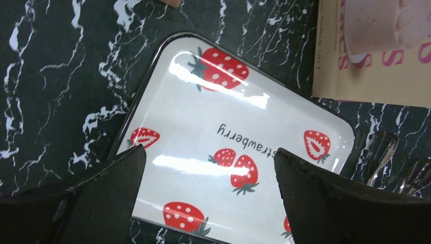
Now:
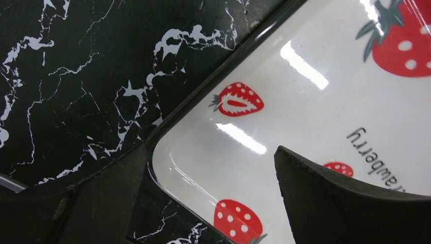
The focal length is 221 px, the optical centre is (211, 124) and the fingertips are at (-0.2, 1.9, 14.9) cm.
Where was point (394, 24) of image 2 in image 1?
[203, 69]
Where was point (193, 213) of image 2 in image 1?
[149, 221]
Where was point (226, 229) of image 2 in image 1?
[176, 224]
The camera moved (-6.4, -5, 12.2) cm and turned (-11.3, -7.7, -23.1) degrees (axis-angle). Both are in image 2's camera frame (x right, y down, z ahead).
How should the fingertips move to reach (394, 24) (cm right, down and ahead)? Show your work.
Same point in image 1: (203, 69)
Lens distortion: small
With the camera's turn undone = (203, 69) rotated by (11.3, 7.7, 23.1) degrees = (266, 28)
Disparity in x = 266 - 394 = -128 px
Pixels from centre = 266 - 211 = 55 px
Depth = (focal length * move right - pixels from centre * move ahead) / disparity = (221 * (-6.4) - 55 * 12.2) / (-128) = (-1414.4 - 671) / (-128) = -2085.4 / (-128) = 16.3 cm
Right of the camera ≈ 13.7 cm
Down from the camera ≈ -7.5 cm
From the fingertips = (right, down, depth) - fingertips = (13.7, -7.5, 16.3) - (-0.2, 1.9, 14.9) = (13.9, -9.4, 1.4) cm
If I closed now, would that point be between the fingertips? no
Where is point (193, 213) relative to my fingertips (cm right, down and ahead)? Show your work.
Same point in image 1: (149, 221)
Lens distortion: small
With the camera's turn undone = (149, 221) rotated by (11.3, 7.7, 23.1) degrees = (160, 148)
Disparity in y = 148 - 213 = -65 px
Pixels from centre = 148 - 124 = 24 px
Depth = (focal length * move down - pixels from centre * move ahead) / disparity = (221 * (-5) - 24 * 12.2) / (-65) = (-1105 - 292.8) / (-65) = -1397.8 / (-65) = 21.5 cm
Right of the camera = (x - centre x) * depth / focal length = (193 - 211) * 21.5 / 221 = -1.8 cm
Down from the camera = (y - centre y) * depth / focal length = (213 - 124) * 21.5 / 221 = 8.7 cm
From the fingertips = (right, down, depth) - fingertips = (-1.8, 8.7, 21.5) - (-0.2, 1.9, 14.9) = (-1.6, 6.8, 6.6) cm
If I closed now, would that point be between the fingertips? no
